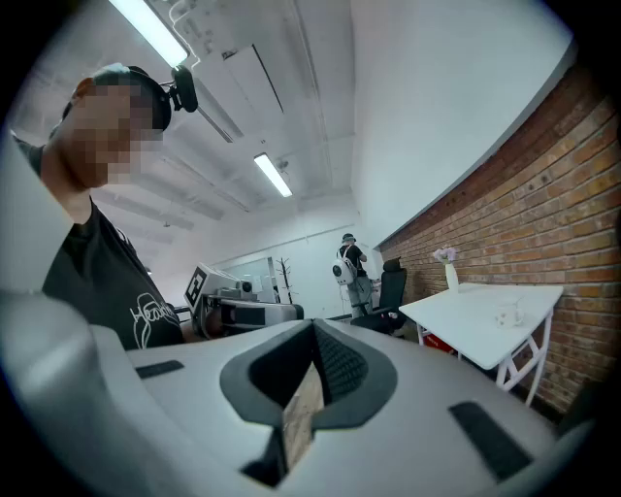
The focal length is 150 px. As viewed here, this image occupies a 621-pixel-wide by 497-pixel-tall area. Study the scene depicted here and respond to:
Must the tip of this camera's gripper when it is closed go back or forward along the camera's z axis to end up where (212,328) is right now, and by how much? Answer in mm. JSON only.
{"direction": "forward", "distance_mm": 57}

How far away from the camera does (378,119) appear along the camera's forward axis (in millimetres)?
1153

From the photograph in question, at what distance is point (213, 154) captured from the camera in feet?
6.293

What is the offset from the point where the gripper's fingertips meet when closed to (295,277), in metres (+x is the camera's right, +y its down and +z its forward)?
(-0.431, 0.696, 3.582)

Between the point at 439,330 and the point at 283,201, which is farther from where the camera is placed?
the point at 283,201

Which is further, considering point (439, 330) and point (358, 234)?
point (358, 234)

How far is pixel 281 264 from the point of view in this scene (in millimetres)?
3800

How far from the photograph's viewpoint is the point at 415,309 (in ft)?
2.635

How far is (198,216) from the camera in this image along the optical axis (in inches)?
159.72

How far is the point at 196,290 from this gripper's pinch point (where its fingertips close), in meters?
0.173

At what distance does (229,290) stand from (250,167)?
2.965 m

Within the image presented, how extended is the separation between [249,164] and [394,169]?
2.394 metres

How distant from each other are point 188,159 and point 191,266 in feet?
11.507

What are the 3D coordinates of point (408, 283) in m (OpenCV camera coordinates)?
(1.500, 0.566, 2.030)

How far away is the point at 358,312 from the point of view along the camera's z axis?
214.8cm

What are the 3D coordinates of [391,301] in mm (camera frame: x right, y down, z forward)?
(957, 648, 1591)

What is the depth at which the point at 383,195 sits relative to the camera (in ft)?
5.897

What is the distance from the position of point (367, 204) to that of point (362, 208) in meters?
0.446

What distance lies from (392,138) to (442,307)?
145.9 cm

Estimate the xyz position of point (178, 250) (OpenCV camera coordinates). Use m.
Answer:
(-4.154, 0.091, 3.581)

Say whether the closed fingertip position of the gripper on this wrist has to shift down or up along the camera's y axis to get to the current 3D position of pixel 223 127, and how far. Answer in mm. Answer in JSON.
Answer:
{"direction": "up", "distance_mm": 1341}

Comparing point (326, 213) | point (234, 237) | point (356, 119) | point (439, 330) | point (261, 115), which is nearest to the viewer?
point (439, 330)

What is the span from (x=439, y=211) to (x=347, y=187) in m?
2.928

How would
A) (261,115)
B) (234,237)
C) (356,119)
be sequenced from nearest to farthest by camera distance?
(261,115) < (356,119) < (234,237)

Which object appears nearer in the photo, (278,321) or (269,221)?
(278,321)

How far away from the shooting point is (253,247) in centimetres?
402.7

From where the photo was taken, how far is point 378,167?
64.68 inches
